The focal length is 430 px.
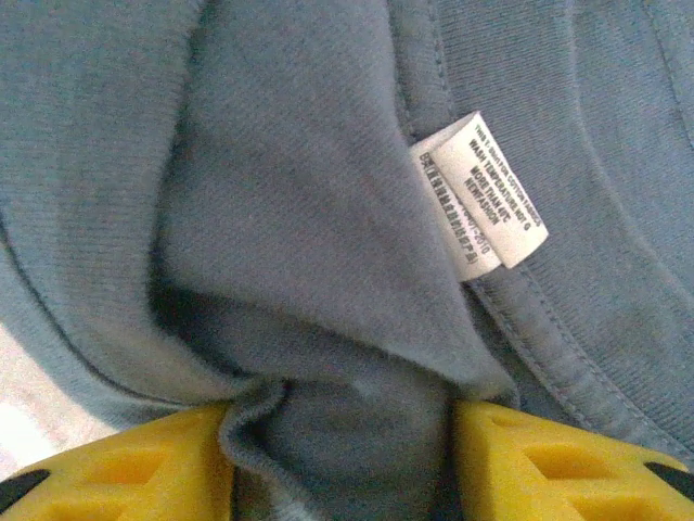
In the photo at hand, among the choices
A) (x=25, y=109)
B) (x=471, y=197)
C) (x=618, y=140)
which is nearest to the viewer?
(x=25, y=109)

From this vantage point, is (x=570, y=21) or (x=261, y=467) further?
(x=570, y=21)

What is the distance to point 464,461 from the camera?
0.08 meters

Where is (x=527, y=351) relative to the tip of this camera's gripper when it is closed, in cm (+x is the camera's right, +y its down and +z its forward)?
(4.5, -1.3, 1.1)

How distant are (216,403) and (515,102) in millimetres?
99

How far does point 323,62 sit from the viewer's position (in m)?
0.07

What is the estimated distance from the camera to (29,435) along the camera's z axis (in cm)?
9.8

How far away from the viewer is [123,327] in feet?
0.21

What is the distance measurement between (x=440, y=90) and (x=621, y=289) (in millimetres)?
71

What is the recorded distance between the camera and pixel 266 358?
0.07 meters

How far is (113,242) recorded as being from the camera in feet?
0.20

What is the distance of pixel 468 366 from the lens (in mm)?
74

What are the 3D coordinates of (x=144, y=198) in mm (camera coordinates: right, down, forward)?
(-28, -9, 61)

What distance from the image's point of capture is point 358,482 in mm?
73

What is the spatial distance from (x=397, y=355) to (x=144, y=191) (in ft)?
0.15

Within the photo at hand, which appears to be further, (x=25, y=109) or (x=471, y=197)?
(x=471, y=197)

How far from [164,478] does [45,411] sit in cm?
5.8

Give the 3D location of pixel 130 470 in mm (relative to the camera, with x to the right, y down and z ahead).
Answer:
(-35, 35, 70)

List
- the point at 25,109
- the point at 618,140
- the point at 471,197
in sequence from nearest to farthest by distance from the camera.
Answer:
the point at 25,109
the point at 471,197
the point at 618,140

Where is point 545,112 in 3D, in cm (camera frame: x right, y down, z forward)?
(5.2, -3.8, 10.8)

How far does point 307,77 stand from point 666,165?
11.2 centimetres

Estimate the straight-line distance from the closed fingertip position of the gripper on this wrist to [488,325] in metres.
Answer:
0.04

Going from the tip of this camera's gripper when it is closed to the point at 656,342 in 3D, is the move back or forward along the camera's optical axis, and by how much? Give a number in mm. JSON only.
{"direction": "forward", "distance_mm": 21}

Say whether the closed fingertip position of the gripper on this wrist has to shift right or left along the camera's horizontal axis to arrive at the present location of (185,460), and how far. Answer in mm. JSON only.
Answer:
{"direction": "left", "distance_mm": 25}

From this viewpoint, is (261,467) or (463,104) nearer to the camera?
(261,467)

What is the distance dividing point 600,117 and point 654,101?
0.02 m

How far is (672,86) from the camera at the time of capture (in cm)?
12.2
